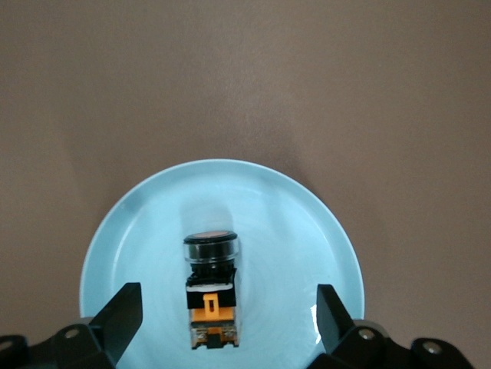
Is the light blue plate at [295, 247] left or right of the robot hand?
right
Looking at this wrist-camera photo, should the end effector go up or down to be pointed right at the light blue plate?
up
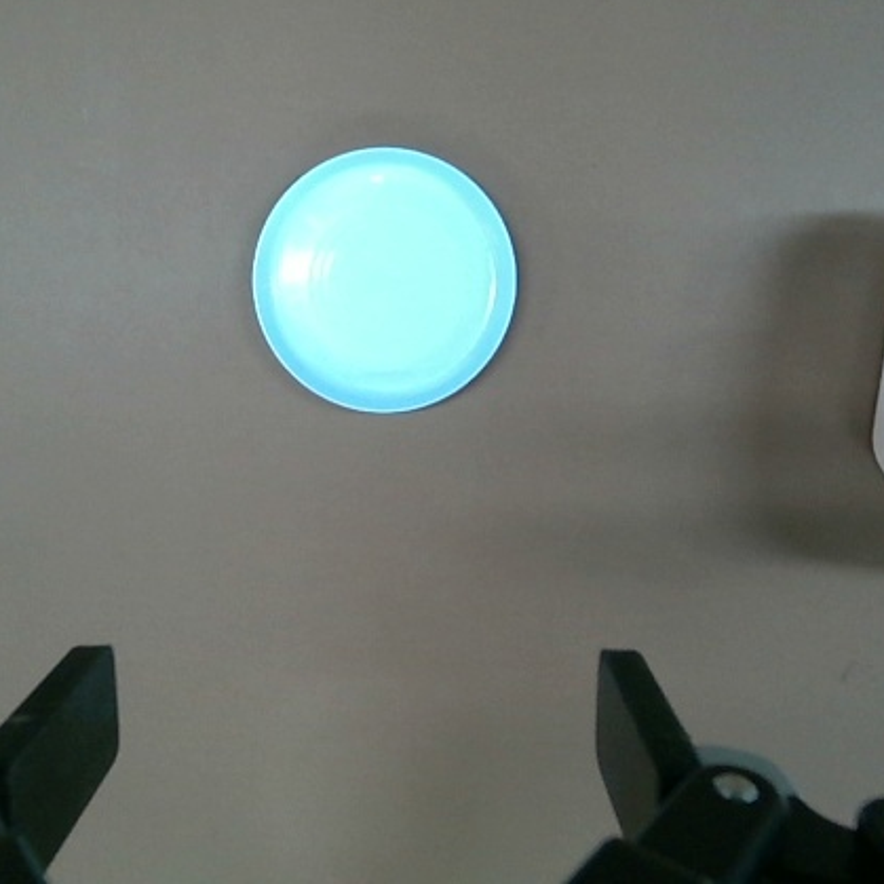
Looking at this wrist-camera photo, should the end effector go up or down to be pointed right at the light blue plate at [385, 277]?
up
